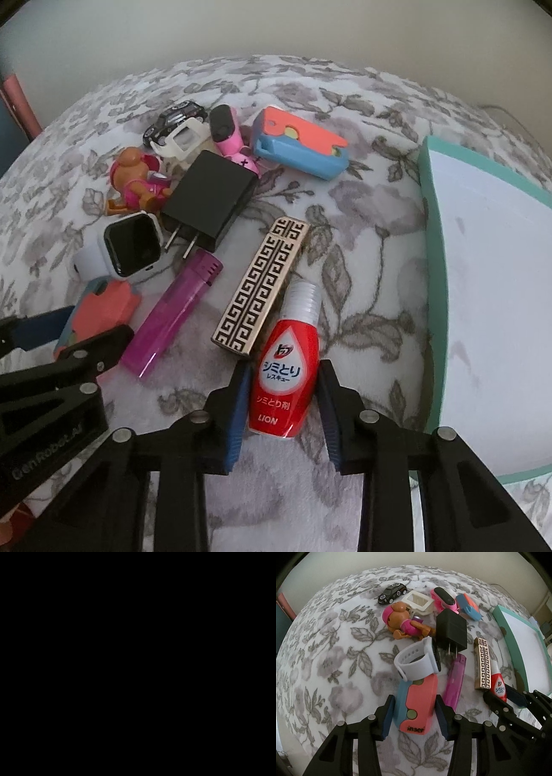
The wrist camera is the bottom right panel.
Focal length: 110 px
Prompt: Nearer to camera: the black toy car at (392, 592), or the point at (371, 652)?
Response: the point at (371, 652)

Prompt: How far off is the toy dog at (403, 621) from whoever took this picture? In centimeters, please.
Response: 12.6 centimeters

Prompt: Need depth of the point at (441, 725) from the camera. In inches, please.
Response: 3.2 inches

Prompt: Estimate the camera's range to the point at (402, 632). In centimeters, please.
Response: 13.1 centimeters

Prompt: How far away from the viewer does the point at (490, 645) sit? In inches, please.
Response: 5.9 inches

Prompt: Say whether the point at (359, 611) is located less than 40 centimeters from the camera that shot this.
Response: yes

